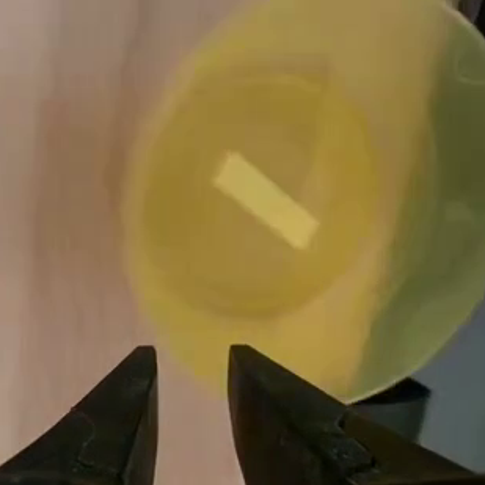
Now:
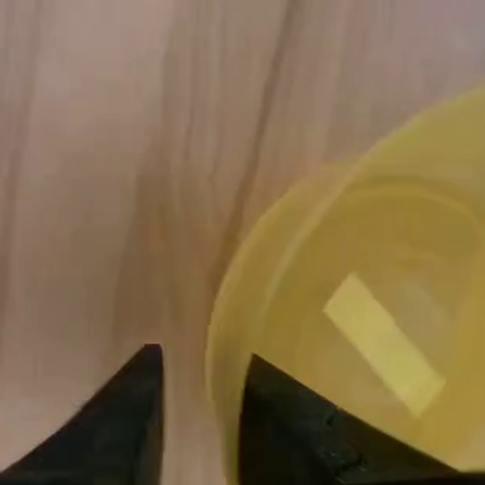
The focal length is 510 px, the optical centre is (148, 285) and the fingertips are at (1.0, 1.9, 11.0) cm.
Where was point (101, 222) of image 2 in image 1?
[18, 141]
